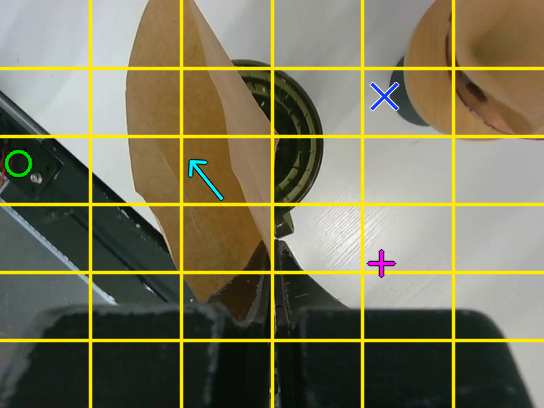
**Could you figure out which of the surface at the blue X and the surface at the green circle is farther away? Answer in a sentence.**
The surface at the green circle is further.

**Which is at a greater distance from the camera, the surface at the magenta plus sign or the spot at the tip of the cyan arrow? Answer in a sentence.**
It would be the surface at the magenta plus sign.

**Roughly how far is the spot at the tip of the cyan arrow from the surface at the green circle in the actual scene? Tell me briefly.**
About 47.4 centimeters apart.

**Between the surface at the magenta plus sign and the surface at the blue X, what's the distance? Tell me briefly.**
Just about 20.8 centimeters.

